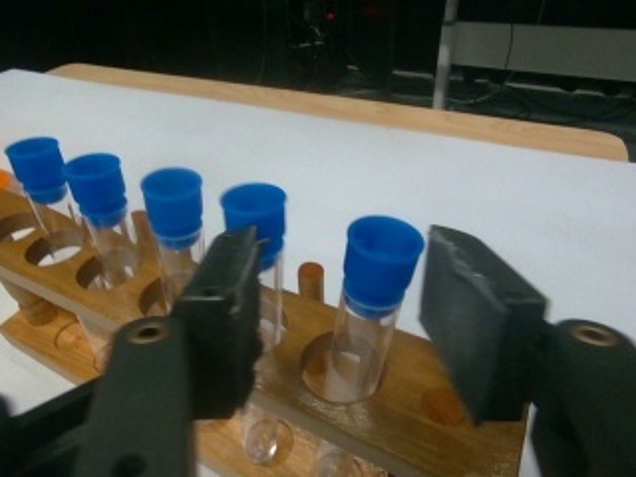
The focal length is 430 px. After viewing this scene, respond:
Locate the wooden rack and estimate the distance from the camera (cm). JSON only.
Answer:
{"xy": [380, 396], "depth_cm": 10.8}

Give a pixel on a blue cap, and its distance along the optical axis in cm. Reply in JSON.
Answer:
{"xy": [382, 261], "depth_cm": 8.3}

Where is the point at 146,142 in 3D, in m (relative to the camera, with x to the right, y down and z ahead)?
(-0.169, -0.095, 0.417)

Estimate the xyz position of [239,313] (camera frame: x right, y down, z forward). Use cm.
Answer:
(-1.3, 1.2, 7.1)

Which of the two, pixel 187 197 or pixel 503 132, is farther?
pixel 503 132

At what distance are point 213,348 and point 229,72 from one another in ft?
5.70

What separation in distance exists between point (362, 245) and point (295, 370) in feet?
0.15

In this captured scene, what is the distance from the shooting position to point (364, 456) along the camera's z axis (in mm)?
103

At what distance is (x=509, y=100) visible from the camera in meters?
1.91

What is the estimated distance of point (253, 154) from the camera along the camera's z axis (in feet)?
1.27

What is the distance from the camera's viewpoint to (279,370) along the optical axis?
4.52 inches

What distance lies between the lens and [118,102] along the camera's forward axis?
505 millimetres

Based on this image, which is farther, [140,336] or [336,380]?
[336,380]

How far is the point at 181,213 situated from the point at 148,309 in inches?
1.76

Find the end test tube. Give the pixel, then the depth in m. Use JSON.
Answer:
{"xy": [372, 299], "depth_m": 0.094}

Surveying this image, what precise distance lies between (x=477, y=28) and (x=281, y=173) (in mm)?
1489

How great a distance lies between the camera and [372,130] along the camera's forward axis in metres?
0.41

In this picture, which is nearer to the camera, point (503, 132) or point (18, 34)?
point (503, 132)

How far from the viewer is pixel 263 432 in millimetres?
158

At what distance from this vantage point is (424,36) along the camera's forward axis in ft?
6.77
